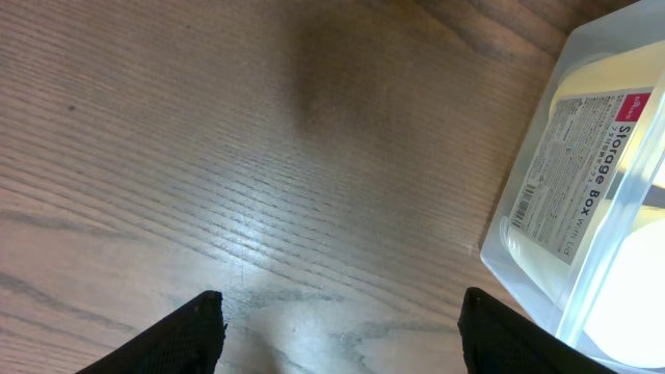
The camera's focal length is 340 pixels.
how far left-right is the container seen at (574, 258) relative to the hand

Right 10.4cm

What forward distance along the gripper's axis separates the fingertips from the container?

~4.7cm

